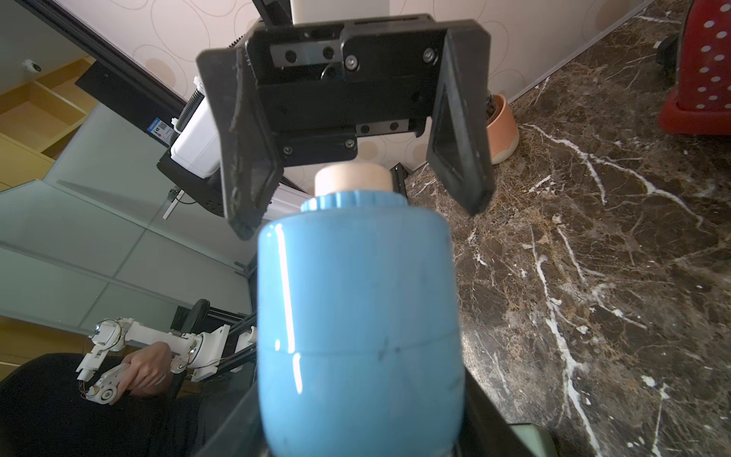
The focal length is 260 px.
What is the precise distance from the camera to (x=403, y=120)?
0.16 meters

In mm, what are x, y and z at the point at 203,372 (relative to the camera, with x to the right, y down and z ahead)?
(-547, 458, 866)

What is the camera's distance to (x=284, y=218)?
65 mm

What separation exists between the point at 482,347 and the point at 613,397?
5.41 inches

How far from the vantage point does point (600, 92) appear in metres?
0.43

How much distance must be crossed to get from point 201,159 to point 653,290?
0.55m

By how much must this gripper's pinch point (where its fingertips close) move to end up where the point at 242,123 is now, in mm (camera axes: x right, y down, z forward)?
(-51, -90, 10)

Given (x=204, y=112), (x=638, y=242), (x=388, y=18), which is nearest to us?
(x=388, y=18)

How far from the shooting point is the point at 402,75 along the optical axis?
0.14 metres

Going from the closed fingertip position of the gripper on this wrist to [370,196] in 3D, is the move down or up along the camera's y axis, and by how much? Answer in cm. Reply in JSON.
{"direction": "up", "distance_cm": 5.8}

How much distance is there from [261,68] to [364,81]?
0.06 m

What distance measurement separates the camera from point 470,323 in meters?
0.40

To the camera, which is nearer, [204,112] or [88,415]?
[204,112]

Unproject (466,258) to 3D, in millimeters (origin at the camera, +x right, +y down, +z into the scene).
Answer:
(182, 52, 457)

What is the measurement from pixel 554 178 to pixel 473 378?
1.461ft

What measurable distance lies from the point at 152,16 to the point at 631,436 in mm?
919

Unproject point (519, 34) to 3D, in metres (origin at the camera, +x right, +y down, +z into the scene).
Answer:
(0.326, -0.377, 0.537)

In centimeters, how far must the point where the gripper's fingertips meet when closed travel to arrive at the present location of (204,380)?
107.8

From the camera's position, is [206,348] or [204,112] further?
[206,348]

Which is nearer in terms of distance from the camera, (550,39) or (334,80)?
(334,80)

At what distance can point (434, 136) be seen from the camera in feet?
0.50

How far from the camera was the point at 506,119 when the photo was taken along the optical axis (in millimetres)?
447

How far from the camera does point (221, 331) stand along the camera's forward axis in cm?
93.1

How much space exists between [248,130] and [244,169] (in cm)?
1.8

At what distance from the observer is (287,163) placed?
0.550 ft

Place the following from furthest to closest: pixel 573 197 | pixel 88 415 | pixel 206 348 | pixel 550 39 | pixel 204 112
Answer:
1. pixel 206 348
2. pixel 88 415
3. pixel 550 39
4. pixel 573 197
5. pixel 204 112

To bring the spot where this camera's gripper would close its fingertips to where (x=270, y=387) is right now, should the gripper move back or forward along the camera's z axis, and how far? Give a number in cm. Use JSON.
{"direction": "back", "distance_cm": 3.3}
